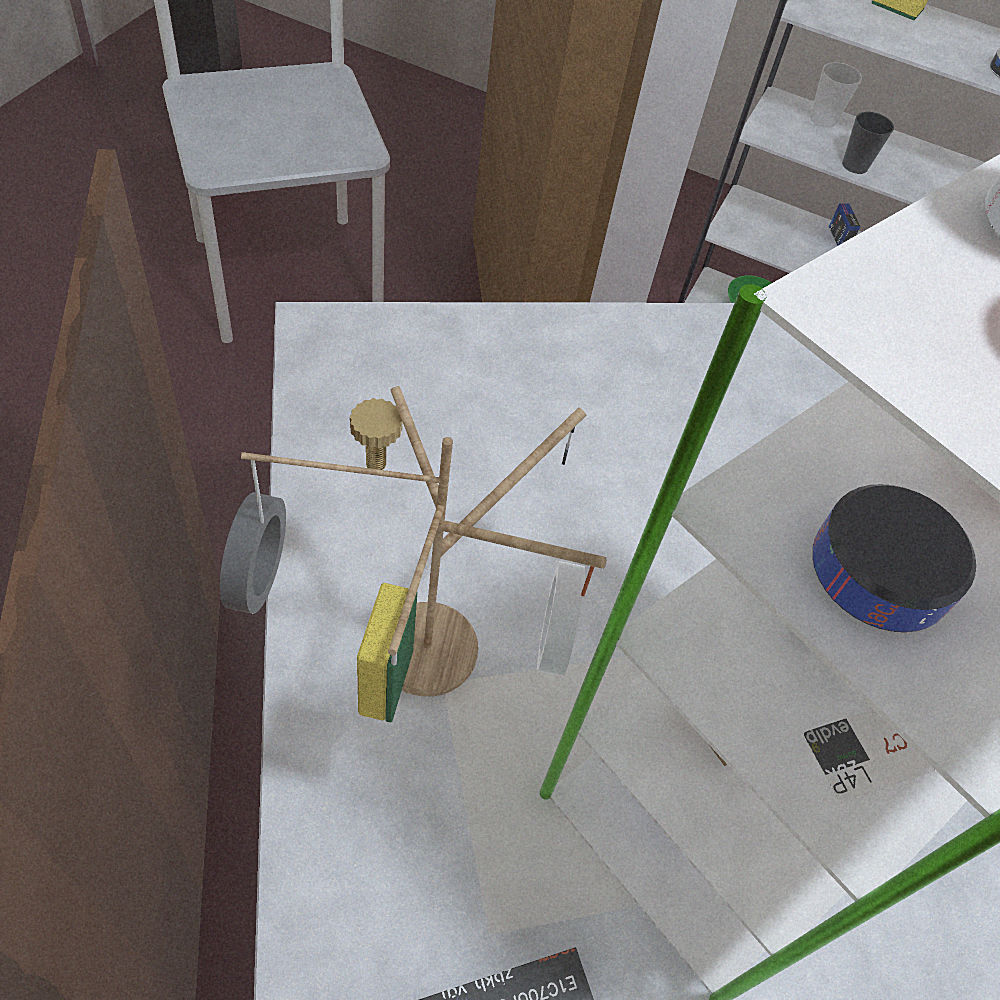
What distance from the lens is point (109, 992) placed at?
41.23 inches

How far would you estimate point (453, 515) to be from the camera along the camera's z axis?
3.960 feet

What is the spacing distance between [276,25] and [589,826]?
307.6 cm

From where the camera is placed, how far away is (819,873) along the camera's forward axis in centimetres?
82.0

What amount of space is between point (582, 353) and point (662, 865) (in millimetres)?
708

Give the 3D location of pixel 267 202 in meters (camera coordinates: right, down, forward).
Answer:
(-0.646, -0.827, 2.733)

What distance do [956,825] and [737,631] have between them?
486mm

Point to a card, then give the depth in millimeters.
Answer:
(863, 755), 700 millimeters

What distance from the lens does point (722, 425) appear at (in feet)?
4.402

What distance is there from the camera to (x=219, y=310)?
2.323 m

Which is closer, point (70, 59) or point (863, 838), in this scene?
point (863, 838)

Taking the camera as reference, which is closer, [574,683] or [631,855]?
[631,855]

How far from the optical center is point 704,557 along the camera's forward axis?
3.970 ft

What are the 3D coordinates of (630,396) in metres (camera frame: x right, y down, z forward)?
(0.180, -0.143, 1.355)

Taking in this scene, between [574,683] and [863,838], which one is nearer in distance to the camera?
[863,838]

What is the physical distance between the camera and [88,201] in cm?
112.3

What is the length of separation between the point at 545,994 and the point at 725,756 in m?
0.338

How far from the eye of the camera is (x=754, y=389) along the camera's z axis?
4.555 ft
